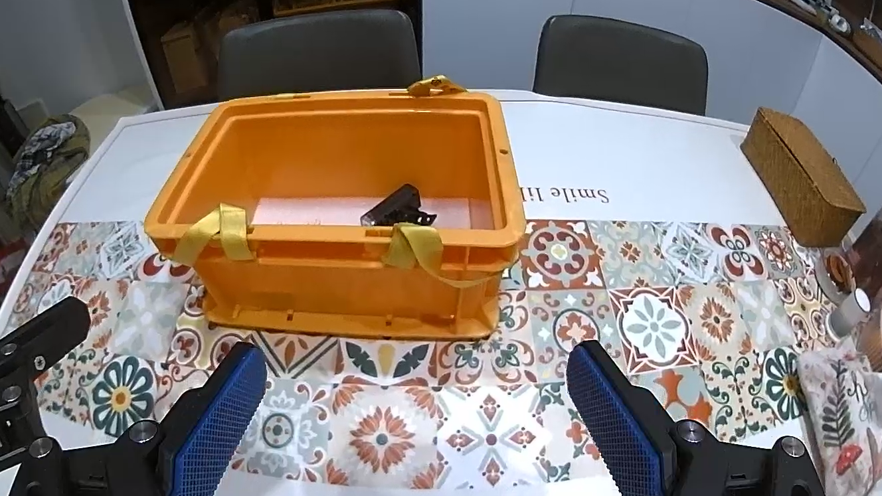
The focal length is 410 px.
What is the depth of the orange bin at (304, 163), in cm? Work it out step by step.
Actual size: about 23.5 cm
Edges: (335, 92), (335, 334)
Apparent size = 334 - 92 = 242 px
Distance = focal length * actual size / apparent size = 410 * 23.5 / 242 = 39.8 cm
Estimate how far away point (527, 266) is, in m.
0.430
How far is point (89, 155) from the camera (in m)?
1.029
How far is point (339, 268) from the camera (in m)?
0.290
